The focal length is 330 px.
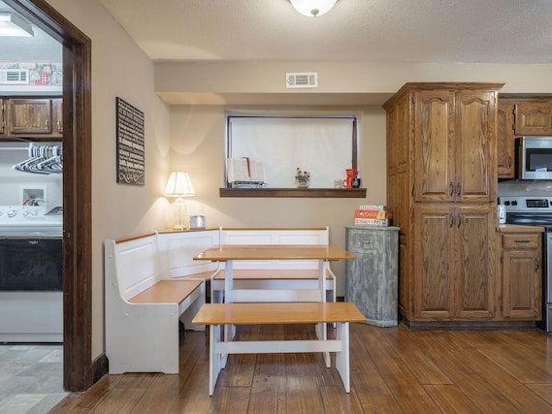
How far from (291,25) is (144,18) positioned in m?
1.13

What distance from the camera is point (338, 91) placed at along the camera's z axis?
3288 mm

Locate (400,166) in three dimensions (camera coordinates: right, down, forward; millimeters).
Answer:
(1262, -414, 3303)

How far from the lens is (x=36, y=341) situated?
9.28 feet

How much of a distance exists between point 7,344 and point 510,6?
4760 mm

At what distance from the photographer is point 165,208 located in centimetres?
360

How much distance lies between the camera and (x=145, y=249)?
2810 mm

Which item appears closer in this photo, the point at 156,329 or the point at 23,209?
the point at 156,329

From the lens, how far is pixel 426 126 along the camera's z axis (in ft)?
9.89

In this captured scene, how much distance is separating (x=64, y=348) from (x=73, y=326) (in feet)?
0.52

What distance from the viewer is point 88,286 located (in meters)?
2.17

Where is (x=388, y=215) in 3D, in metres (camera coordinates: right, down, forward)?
(1.19, 0.09, 3.44)

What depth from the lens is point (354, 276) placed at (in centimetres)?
328

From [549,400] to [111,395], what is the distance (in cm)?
267

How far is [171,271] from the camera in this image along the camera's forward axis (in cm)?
320

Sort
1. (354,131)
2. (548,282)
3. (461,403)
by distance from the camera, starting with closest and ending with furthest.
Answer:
(461,403) < (548,282) < (354,131)

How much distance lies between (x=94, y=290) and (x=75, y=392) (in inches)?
24.4

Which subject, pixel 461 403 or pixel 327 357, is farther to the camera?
pixel 327 357

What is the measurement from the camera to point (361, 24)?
2.58m

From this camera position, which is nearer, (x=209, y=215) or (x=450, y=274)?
(x=450, y=274)

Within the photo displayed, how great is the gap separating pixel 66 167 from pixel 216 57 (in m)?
1.79

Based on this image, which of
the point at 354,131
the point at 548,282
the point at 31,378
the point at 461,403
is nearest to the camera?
the point at 461,403

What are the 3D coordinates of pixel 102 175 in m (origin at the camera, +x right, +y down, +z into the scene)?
(-1.21, -0.22, 2.34)
